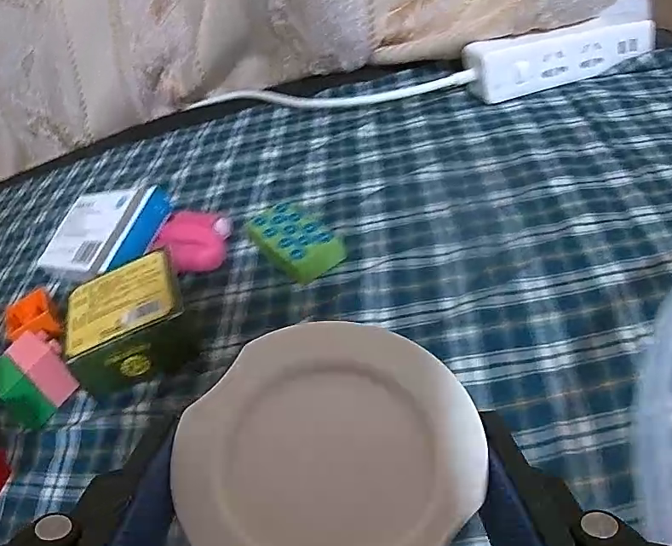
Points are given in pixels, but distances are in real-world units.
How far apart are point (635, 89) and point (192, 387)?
394 mm

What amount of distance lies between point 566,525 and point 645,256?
0.198m

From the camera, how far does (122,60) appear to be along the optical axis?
466mm

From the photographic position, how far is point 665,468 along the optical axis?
0.125 m

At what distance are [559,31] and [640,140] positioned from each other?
0.416 feet

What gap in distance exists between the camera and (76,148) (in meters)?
0.551

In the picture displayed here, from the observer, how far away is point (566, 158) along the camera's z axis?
1.006 feet

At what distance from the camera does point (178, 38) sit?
45.0 centimetres

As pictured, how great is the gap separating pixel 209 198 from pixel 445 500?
12.36 inches

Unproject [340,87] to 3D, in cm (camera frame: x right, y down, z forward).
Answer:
(0.4, -17.2, 46.6)

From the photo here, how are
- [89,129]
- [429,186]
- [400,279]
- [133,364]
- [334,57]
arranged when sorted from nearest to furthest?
[133,364] < [400,279] < [429,186] < [334,57] < [89,129]

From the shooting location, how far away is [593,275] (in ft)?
0.756

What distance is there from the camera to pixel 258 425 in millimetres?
107

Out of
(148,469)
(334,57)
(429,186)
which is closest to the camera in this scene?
(148,469)

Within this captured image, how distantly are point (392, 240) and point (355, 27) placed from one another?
227 millimetres

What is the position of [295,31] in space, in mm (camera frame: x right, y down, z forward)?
(-35, -212, 425)

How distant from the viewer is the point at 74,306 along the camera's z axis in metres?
0.259

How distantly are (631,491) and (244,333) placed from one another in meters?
0.189

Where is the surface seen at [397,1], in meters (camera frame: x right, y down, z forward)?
(0.054, -0.239, 0.416)

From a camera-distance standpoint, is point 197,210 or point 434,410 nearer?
point 434,410

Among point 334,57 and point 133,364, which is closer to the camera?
point 133,364

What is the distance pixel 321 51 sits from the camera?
0.439 m

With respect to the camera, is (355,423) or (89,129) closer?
(355,423)
